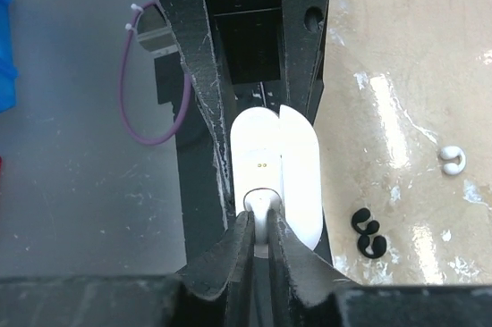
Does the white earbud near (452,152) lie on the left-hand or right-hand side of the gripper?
Right, judging by the image.
